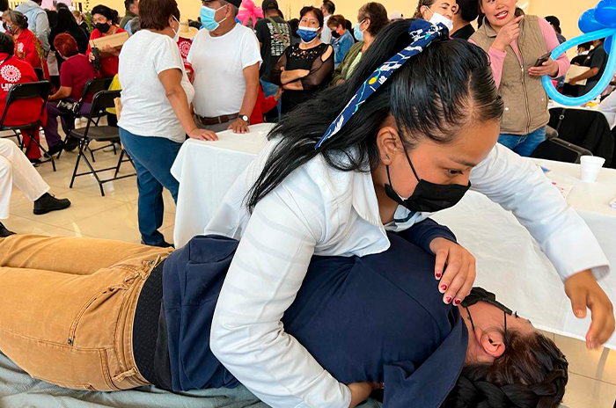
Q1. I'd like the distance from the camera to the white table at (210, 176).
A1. around 3.37 m

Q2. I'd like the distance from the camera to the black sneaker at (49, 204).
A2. around 4.58 m

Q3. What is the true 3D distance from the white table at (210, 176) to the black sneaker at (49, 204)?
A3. around 1.78 m

